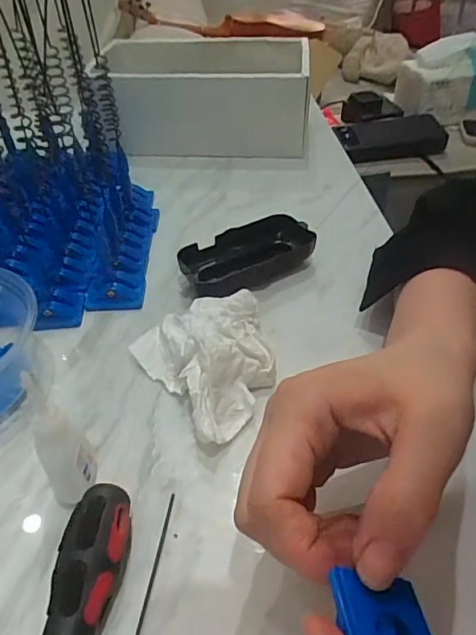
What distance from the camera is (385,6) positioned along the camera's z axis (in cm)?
167.7

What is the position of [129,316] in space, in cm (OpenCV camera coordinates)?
(-8.2, -0.1, 37.3)

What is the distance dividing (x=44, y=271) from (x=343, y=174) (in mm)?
314

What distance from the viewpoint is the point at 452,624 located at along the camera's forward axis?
0.733 feet

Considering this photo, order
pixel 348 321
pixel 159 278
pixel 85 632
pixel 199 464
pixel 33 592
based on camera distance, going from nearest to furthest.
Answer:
pixel 85 632 < pixel 33 592 < pixel 199 464 < pixel 348 321 < pixel 159 278

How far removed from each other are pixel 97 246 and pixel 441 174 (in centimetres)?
48.8

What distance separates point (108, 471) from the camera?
280 millimetres

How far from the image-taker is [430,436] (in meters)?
0.171

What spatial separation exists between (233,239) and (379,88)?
1.066 m

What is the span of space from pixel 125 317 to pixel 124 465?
12.4 cm

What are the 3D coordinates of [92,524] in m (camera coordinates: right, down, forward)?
(-0.068, 0.097, 0.230)

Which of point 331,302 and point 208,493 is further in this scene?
point 331,302

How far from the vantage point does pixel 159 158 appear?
0.546 metres

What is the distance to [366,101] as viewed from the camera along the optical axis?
2.376ft

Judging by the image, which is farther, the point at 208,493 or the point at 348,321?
the point at 348,321

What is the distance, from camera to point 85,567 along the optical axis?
0.218 m

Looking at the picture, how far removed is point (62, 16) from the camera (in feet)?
1.265

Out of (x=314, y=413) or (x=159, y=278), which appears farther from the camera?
(x=159, y=278)

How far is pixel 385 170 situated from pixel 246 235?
1.107 feet

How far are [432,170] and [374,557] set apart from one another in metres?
0.617

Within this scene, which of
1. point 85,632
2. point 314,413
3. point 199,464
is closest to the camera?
point 314,413

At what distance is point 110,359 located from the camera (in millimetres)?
341

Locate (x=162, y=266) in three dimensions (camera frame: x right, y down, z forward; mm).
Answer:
(-64, -43, 413)
